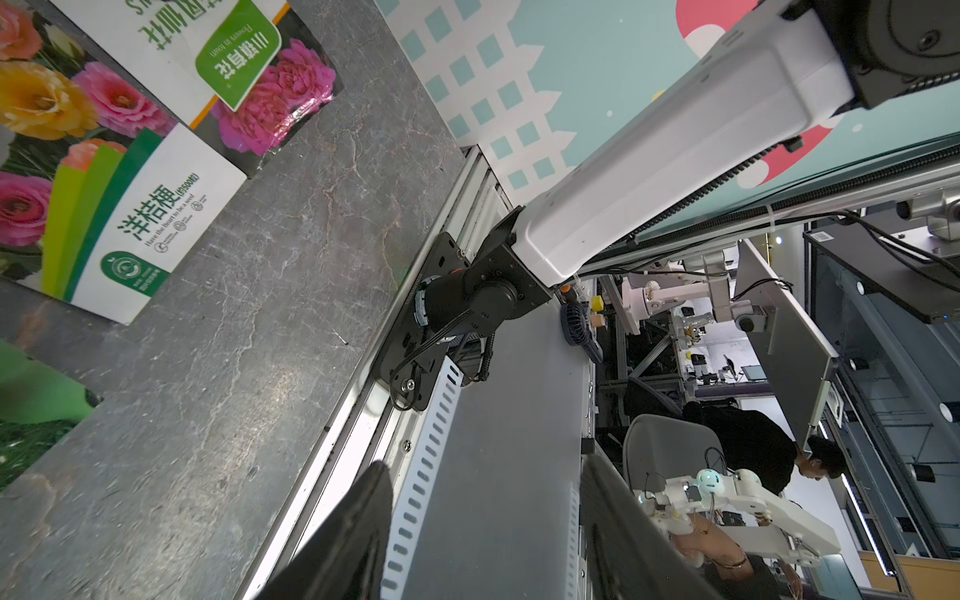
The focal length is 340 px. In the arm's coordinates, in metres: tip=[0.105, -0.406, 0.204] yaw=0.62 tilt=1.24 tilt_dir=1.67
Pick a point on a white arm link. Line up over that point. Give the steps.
White arm link: pixel (676, 146)
Where the gripper would land: (208, 482)
Gap right in the picture ≈ 0.098 m
Gap up in the picture ≈ 0.171 m
Picture right, in the arm's axes = (cos(yaw), sin(yaw)) = (cos(0.62), sin(0.62)) = (0.814, 0.581)
Picture up, in the arm's axes = (-sin(yaw), cos(yaw)) = (-0.581, 0.814)
Move = gap right × picture right + gap up × picture up = 0.098 × (0.814, 0.581) + 0.171 × (-0.581, 0.814) = (-0.020, 0.196) m
Goal = tip + move = (0.105, -0.406) + (-0.020, 0.196) = (0.085, -0.210) m
Length of the move = √((-0.020)² + 0.196²) = 0.197 m
Lined up before moving (within 0.02 m)? 0.197 ≥ 0.02, so no
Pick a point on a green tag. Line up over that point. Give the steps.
Green tag: pixel (248, 68)
Where the gripper would land: (208, 482)
Gap right in the picture ≈ -0.067 m, after correcting for the viewing angle (in raw pixels, the point is right of the landing spot)
Gap up in the picture ≈ 0.260 m
Picture right, in the arm's axes = (cos(yaw), sin(yaw)) = (cos(0.62), sin(0.62)) = (0.814, 0.581)
Picture up, in the arm's axes = (-sin(yaw), cos(yaw)) = (-0.581, 0.814)
Move = gap right × picture right + gap up × picture up = -0.067 × (0.814, 0.581) + 0.260 × (-0.581, 0.814) = (-0.206, 0.173) m
Goal = tip + move = (0.105, -0.406) + (-0.206, 0.173) = (-0.101, -0.233) m
Length of the move = √((-0.206)² + 0.173²) = 0.269 m
Lined up before moving (within 0.02 m)? 0.269 ≥ 0.02, so no
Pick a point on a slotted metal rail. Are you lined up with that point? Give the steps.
Slotted metal rail: pixel (418, 466)
Where the gripper would land: (208, 482)
Gap right in the picture ≈ 0.168 m
Gap up in the picture ≈ 0.013 m
Picture right, in the arm's axes = (cos(yaw), sin(yaw)) = (cos(0.62), sin(0.62)) = (0.814, 0.581)
Picture up, in the arm's axes = (-sin(yaw), cos(yaw)) = (-0.581, 0.814)
Move = gap right × picture right + gap up × picture up = 0.168 × (0.814, 0.581) + 0.013 × (-0.581, 0.814) = (0.129, 0.108) m
Goal = tip + move = (0.105, -0.406) + (0.129, 0.108) = (0.234, -0.298) m
Length of the move = √(0.129² + 0.108²) = 0.168 m
Lined up (within 0.02 m)? 0.168 ≥ 0.02, so no
